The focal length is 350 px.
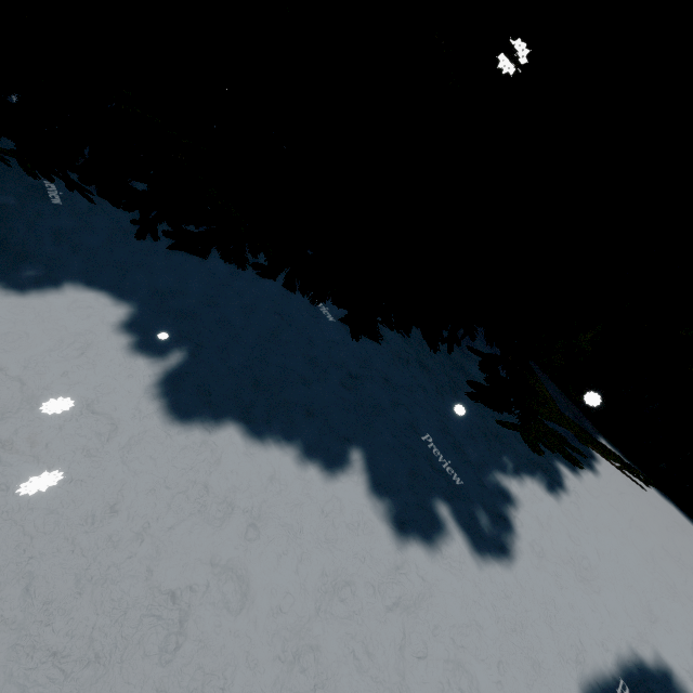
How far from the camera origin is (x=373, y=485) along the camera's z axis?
330 centimetres

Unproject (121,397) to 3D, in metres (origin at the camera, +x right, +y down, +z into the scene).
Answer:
(-1.88, 0.43, 2.90)

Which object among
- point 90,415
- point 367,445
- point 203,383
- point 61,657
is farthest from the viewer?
point 367,445

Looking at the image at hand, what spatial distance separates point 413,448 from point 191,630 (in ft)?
8.08

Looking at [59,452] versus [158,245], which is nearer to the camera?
[59,452]

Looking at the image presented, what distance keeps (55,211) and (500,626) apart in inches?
245

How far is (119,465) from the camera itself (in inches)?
101

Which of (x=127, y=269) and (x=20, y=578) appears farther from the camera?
(x=127, y=269)

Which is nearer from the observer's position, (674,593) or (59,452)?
(59,452)

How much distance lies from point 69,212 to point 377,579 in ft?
16.9

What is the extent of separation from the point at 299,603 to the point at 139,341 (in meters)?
2.65

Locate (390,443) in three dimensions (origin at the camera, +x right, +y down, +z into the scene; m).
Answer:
(0.47, 1.05, 3.74)

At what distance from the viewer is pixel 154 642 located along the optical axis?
6.61 feet

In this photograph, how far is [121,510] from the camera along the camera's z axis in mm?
2377

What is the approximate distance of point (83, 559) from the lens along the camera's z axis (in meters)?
2.13

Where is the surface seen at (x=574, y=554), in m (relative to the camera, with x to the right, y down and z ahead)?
(2.45, 2.24, 3.72)

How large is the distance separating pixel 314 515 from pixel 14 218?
443cm

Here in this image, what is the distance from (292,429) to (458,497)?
1.87 m

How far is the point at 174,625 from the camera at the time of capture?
2092 mm

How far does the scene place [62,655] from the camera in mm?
1845

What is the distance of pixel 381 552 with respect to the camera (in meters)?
2.90

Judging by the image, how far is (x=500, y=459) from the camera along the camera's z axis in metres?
4.27

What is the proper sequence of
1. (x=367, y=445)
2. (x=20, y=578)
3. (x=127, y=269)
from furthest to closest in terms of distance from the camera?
1. (x=127, y=269)
2. (x=367, y=445)
3. (x=20, y=578)
